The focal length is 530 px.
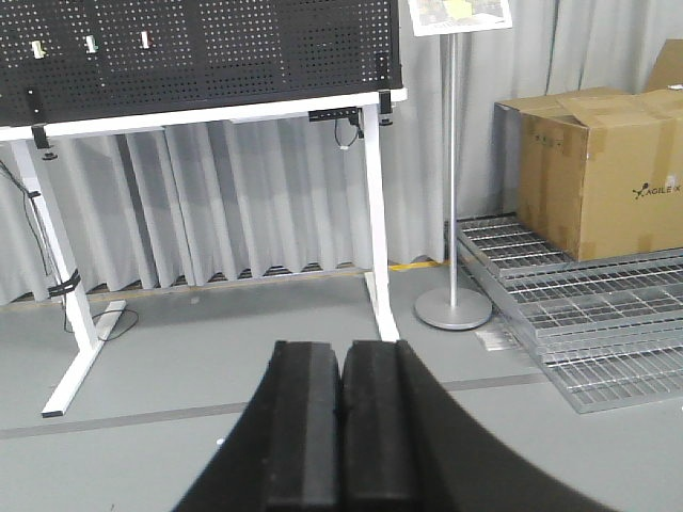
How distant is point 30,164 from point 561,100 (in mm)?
1677

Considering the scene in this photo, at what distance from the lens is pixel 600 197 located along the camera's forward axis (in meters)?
1.673

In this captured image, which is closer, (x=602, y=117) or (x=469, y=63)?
(x=602, y=117)

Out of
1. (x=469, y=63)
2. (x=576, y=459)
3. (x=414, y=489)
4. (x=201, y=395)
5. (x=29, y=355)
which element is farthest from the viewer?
(x=469, y=63)

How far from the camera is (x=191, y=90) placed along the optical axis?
1.336 metres

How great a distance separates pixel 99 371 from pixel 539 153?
1684 mm

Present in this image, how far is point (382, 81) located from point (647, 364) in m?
1.096

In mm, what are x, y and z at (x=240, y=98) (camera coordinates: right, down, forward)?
(-253, -361, 1354)

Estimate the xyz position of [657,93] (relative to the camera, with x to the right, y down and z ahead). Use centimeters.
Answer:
(106.6, -49.2, 178.4)

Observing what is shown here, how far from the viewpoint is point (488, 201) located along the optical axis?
2.393m

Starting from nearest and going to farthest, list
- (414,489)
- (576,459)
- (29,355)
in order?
(414,489)
(576,459)
(29,355)

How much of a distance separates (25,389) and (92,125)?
0.942m

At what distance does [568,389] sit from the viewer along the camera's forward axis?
145.0cm

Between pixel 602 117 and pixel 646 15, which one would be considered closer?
pixel 602 117

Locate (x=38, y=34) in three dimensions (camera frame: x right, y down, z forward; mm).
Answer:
(-710, -486, 1260)

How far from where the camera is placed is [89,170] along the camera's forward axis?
6.799ft

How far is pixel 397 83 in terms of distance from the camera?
1.368 m

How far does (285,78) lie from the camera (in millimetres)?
1346

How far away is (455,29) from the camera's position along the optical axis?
148.0 centimetres

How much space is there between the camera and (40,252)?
2.163m

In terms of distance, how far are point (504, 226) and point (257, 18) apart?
1279 millimetres

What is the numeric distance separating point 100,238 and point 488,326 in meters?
1.542

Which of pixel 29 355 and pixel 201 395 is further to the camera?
pixel 29 355
